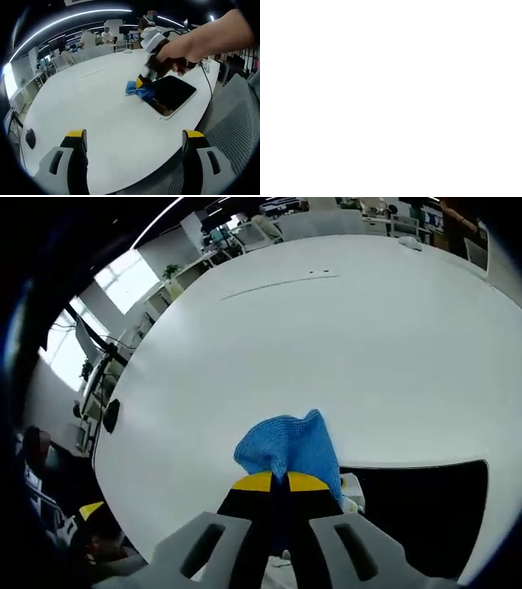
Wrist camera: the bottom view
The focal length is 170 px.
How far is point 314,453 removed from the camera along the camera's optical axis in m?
0.113

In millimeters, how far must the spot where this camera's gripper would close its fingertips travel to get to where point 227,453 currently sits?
70

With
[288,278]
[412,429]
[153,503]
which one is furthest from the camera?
[288,278]

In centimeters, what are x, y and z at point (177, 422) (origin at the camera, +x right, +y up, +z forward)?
(-13.3, -3.7, 21.9)

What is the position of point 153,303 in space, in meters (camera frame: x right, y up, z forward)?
(-2.780, 2.195, 2.924)

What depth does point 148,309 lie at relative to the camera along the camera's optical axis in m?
3.022

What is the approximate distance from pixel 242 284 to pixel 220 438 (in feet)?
1.373

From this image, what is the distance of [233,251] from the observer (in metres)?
2.608

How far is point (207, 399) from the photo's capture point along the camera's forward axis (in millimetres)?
217

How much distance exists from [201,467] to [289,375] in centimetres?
14.3

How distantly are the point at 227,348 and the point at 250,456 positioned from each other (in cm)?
19.1

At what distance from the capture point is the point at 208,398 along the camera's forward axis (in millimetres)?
218

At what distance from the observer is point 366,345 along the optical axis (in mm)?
174

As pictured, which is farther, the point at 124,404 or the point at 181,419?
the point at 124,404

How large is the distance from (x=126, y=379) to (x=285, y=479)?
0.581 meters

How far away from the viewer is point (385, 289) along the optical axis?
0.214m

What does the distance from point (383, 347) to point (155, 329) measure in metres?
0.713

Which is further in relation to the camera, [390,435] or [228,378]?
[228,378]

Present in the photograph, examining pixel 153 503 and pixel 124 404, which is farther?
pixel 124 404

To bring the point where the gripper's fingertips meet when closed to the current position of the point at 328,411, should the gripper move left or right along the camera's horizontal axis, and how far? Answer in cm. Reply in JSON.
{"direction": "right", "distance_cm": 4.4}

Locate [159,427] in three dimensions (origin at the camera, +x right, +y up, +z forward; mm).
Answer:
(-177, -49, 231)

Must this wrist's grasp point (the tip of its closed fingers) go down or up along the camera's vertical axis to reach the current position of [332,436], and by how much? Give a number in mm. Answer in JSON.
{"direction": "up", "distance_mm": 20}

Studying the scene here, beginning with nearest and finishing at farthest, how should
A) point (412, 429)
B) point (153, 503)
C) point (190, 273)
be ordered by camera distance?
point (412, 429), point (153, 503), point (190, 273)

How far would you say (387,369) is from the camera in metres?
0.152

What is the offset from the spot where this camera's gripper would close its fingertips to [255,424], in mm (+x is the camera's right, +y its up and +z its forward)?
(-26, 26, 48)

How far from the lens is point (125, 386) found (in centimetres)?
39.3

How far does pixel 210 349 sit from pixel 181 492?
0.739 feet
